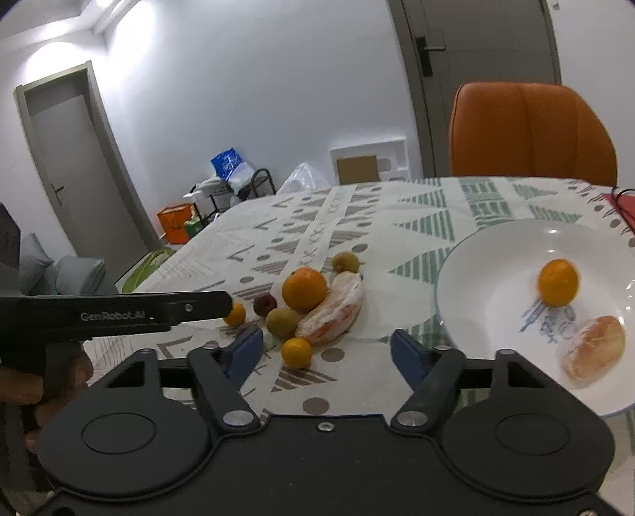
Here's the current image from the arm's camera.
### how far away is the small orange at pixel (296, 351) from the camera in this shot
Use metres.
0.219 m

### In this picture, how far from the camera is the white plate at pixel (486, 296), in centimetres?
22.1 cm

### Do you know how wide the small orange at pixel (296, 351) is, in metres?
0.024 m

